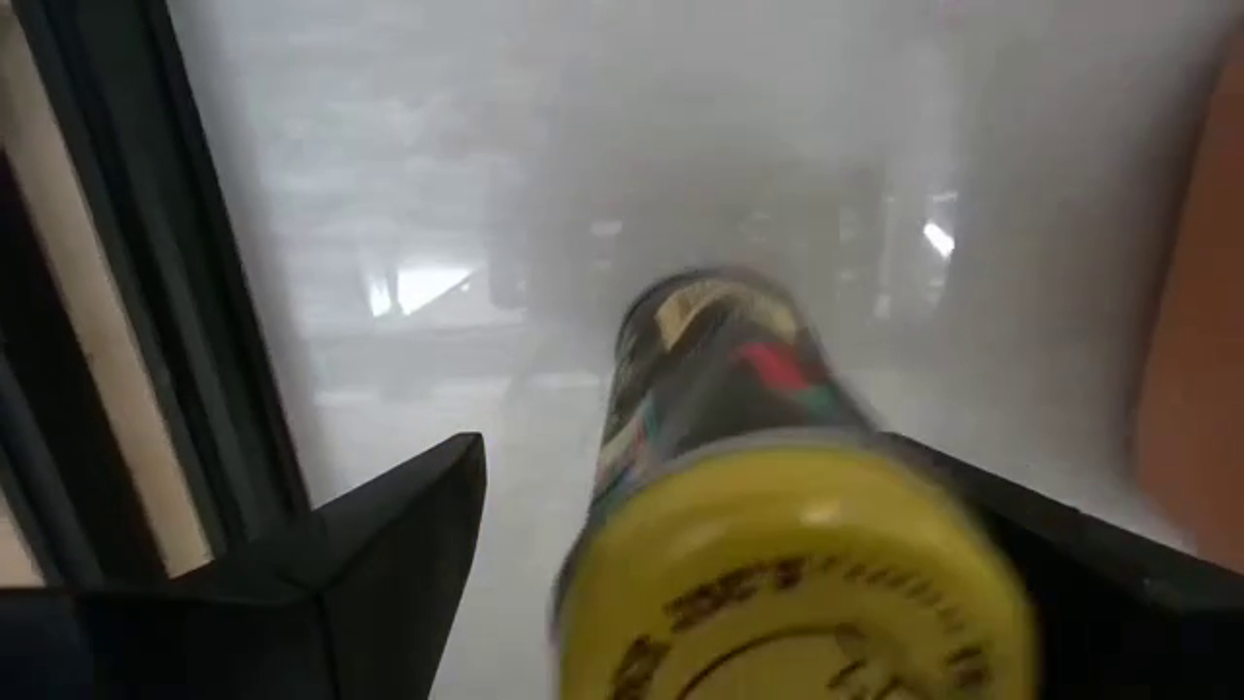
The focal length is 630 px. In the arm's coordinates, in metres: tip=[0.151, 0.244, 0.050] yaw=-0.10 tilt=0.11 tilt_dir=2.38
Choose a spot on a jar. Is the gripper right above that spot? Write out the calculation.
Jar: at (778, 508)
Where the gripper would land: (684, 367)
Error right in the picture ≈ 0.007 m
Error up in the picture ≈ 0.023 m, ignoring height (the point only appears below the landing spot because of the viewpoint)
Picture right, in the arm's axes = (cos(yaw), sin(yaw)) = (cos(-0.10), sin(-0.10)) = (0.995, -0.100)
Picture up, in the arm's axes = (-sin(yaw), cos(yaw)) = (0.100, 0.995)
Move = error right · picture right + error up · picture up = 0.007 · (0.995, -0.100) + 0.023 · (0.100, 0.995) = (0.009, 0.022) m
Goal = tip + move = (0.151, 0.244) + (0.009, 0.022) = (0.160, 0.266) m
Distance to move = √(0.009² + 0.022²) = 0.024 m
Lined up (within 0.02 m)? 0.024 ≥ 0.02, so no
